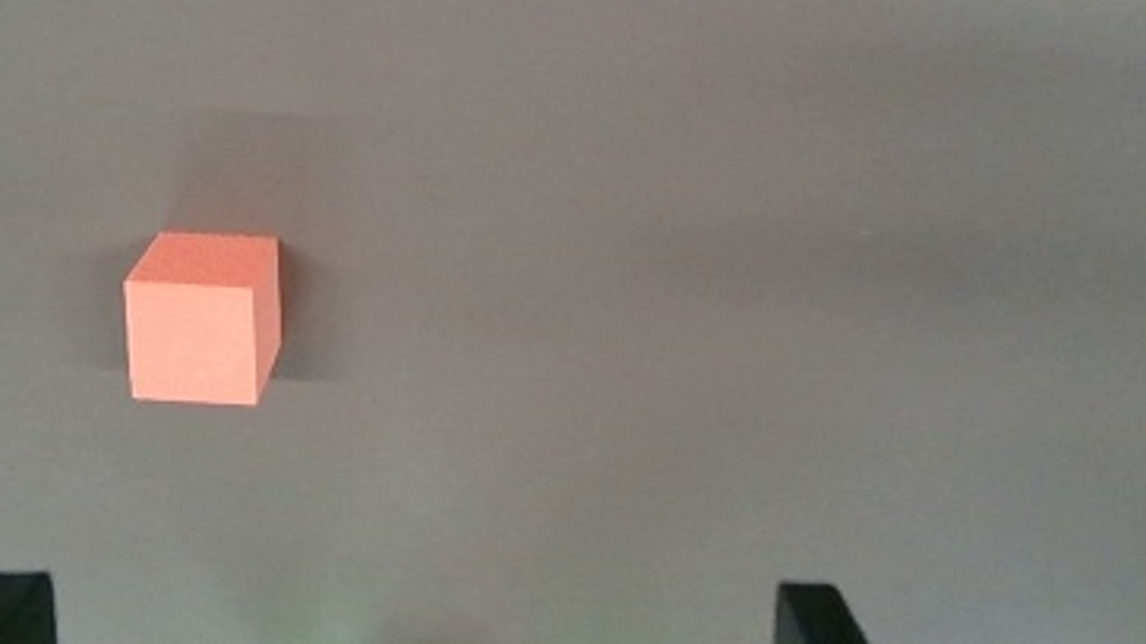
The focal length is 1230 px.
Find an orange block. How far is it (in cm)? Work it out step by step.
Position in the image: (200, 320)
Endpoints: (203, 235), (203, 405)
Apparent size = 405 - 235 = 170 px
Real size ≈ 8.3 cm
Depth = focal length × real size / apparent size = 1230 × 8.3 / 170 = 60.1 cm
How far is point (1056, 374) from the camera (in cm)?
63.7
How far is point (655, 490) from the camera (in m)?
0.67
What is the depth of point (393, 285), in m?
0.62
